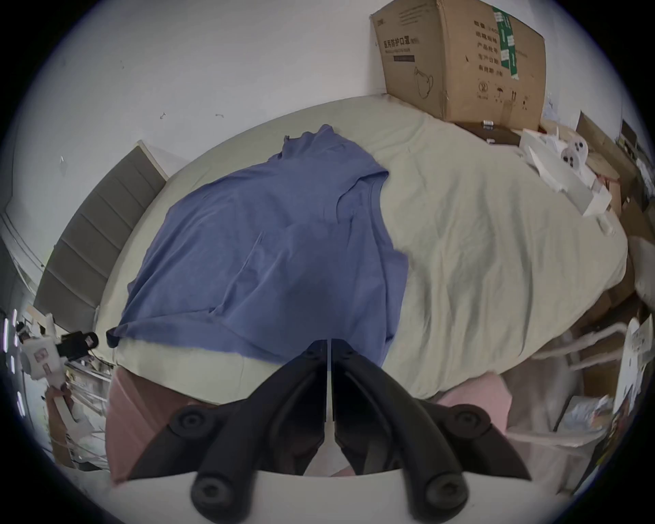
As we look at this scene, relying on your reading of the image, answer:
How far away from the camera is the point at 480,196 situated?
0.770 feet

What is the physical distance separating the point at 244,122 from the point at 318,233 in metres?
1.05

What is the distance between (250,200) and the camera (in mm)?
367

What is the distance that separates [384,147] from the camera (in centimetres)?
36.6

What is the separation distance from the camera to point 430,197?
257mm

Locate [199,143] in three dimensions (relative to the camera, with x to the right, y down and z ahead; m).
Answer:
(-0.781, -0.725, 0.872)

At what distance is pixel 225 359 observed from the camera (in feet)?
0.65

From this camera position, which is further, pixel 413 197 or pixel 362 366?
pixel 413 197

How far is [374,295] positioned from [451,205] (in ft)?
0.60

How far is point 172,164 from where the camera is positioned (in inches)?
36.27

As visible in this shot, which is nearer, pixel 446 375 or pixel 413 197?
pixel 446 375

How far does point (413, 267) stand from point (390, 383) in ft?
0.53

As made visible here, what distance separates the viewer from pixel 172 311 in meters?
0.26

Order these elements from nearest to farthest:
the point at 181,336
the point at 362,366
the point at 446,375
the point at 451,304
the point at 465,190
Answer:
1. the point at 362,366
2. the point at 446,375
3. the point at 451,304
4. the point at 181,336
5. the point at 465,190

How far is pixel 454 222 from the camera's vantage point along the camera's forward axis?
22.2 cm

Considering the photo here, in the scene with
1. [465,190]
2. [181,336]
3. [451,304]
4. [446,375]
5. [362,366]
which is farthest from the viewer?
[465,190]

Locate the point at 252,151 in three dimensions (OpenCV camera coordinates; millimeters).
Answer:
(-254, -378, 563)

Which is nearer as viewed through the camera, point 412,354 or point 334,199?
point 412,354

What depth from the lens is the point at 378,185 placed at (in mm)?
295

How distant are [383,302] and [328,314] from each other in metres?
0.06

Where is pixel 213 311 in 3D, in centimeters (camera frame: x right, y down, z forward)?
(-15.5, 6.8, 23.1)

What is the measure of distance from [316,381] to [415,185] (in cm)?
30.8

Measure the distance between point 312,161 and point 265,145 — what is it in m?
0.31
